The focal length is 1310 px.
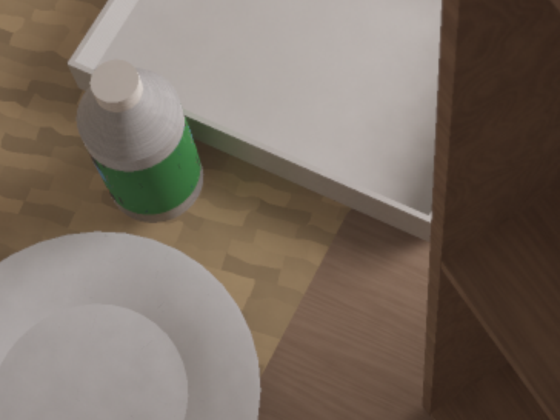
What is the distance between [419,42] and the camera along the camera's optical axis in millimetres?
969

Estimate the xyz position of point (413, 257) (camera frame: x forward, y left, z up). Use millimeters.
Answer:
(907, -92, -33)

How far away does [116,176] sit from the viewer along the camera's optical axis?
866 mm

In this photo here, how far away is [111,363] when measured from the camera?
89.3 centimetres

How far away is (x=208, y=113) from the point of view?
961 millimetres

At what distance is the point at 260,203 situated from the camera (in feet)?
3.062

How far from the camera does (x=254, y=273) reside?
0.913 metres

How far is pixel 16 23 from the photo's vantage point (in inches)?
39.72

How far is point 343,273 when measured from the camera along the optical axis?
0.907m

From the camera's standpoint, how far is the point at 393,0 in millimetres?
985
